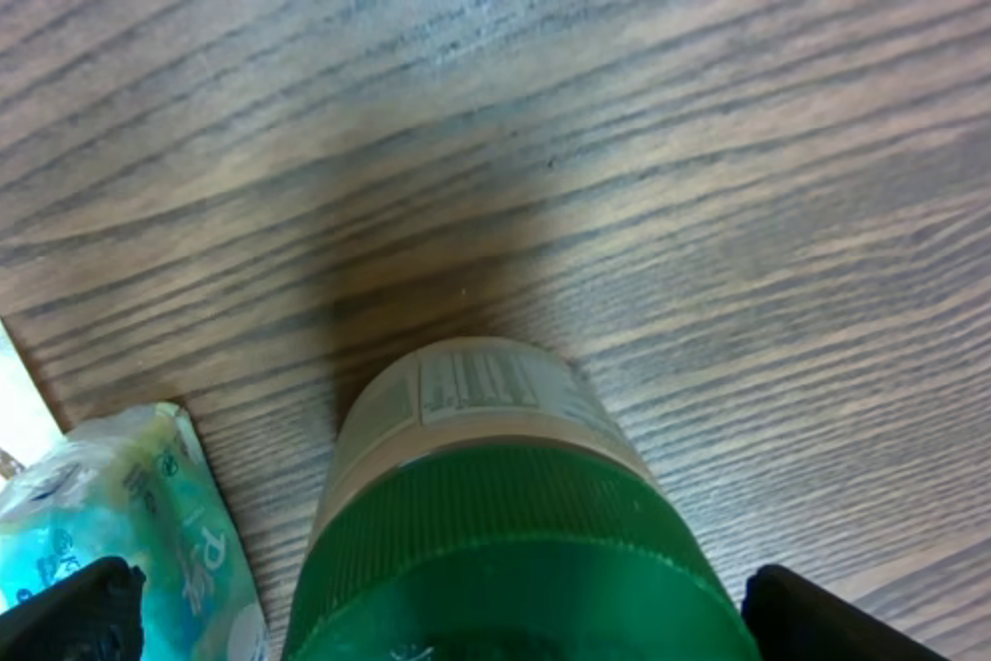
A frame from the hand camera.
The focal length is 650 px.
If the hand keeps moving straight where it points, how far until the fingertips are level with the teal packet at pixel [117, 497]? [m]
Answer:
0.023m
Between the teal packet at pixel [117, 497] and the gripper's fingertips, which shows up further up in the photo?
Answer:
the teal packet at pixel [117, 497]
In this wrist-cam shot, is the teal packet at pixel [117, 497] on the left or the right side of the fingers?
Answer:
left
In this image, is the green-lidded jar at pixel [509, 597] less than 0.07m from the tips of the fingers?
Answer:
yep
